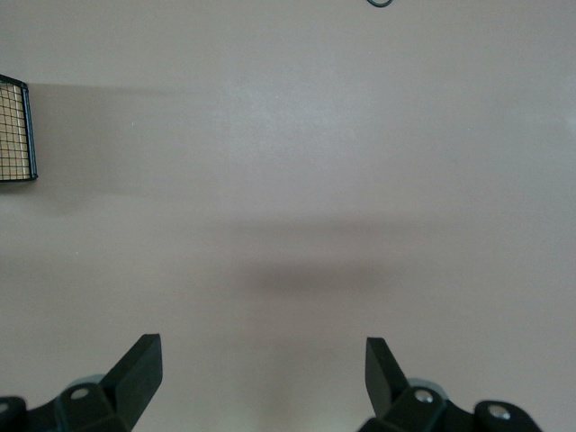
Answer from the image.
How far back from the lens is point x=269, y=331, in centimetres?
~61.5 centimetres.
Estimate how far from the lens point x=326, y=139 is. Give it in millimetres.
~565 millimetres.
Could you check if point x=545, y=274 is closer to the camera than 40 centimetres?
Nope.
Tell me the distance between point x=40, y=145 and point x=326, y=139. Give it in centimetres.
~47.6 centimetres.
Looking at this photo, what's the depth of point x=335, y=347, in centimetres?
~61.7 centimetres.
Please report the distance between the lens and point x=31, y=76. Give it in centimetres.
~56.1 centimetres.
